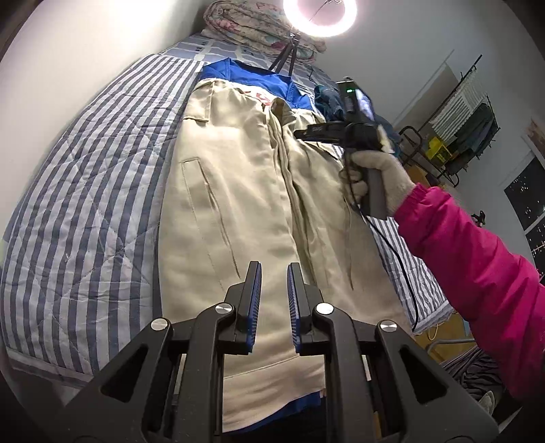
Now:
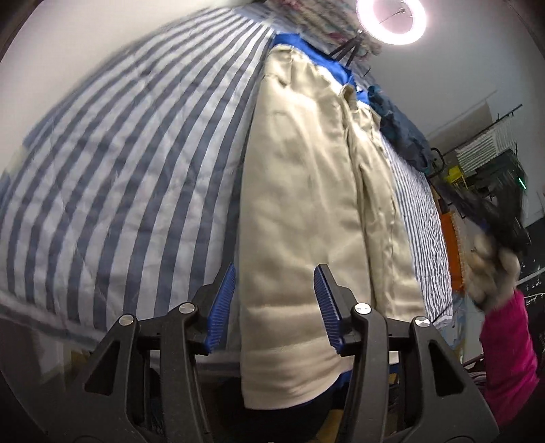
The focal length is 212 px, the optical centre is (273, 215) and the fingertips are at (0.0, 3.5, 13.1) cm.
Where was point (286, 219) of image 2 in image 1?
[194, 267]
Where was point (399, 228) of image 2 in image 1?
[357, 234]
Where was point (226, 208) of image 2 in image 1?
[150, 267]
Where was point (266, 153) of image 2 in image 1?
[174, 206]
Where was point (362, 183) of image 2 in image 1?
[298, 200]
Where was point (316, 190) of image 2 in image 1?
[232, 227]
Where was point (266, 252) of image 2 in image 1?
[178, 301]
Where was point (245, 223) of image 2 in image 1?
[160, 278]
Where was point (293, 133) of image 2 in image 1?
[201, 177]
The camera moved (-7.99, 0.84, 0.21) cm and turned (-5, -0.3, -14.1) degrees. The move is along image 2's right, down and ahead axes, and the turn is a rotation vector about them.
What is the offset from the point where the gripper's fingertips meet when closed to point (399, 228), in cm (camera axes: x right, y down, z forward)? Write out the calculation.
Same point in image 1: (357, 234)
Lens distortion: too large to triangulate
Estimated depth: about 29.2 cm
Right of the camera: about 20.0 cm
Down from the camera: about 2.1 cm
Offset = (right, down, depth) - fingertips = (20.0, 2.1, 29.2) - (0.0, 3.5, 13.1) = (20.0, -1.4, 16.1) cm
Between the fingers? no
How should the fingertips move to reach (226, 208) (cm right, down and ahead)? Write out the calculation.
Same point in image 1: (150, 267)
Lens distortion: too large to triangulate
Estimated depth: about 16.8 cm
Right of the camera = (x - centre x) * depth / focal length = (226 - 273) * 16.8 / 212 = -3.7 cm
Down from the camera = (y - centre y) * depth / focal length = (208 - 215) * 16.8 / 212 = -0.6 cm
Offset = (right, down, depth) - fingertips = (-3.7, -0.6, 16.8) - (0.0, 3.5, 13.1) = (-3.7, -4.1, 3.7) cm
Between the fingers? no
